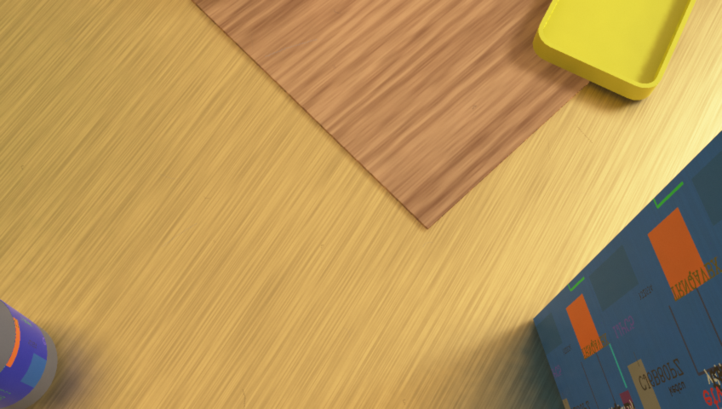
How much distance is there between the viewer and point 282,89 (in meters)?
0.431

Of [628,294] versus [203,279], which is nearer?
[628,294]

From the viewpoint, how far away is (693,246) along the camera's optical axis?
0.747 feet

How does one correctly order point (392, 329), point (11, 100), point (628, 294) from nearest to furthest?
1. point (628, 294)
2. point (392, 329)
3. point (11, 100)

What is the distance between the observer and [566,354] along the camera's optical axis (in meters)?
0.352

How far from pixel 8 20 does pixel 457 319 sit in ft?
0.979

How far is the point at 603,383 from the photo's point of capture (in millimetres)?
318

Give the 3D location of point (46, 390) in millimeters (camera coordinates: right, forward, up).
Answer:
(-147, 365, -87)

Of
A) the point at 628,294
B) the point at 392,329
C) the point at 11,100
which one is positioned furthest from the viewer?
the point at 11,100

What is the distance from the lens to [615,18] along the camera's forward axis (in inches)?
17.77

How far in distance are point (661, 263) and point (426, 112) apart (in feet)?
0.655

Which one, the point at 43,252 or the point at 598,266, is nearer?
the point at 598,266

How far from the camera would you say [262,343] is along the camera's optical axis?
0.377m

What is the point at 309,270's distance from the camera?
1.287 ft

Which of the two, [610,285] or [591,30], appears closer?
[610,285]

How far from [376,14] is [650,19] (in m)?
0.158

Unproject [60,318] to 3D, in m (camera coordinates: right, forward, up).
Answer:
(-0.145, 0.378, -0.055)

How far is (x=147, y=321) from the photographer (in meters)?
0.379

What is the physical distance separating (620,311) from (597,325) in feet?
0.084

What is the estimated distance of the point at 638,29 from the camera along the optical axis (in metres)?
0.449

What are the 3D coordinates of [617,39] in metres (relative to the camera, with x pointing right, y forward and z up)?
(0.146, 0.446, 0.094)

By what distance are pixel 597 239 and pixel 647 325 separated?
14.1cm

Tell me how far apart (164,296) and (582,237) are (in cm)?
21.4
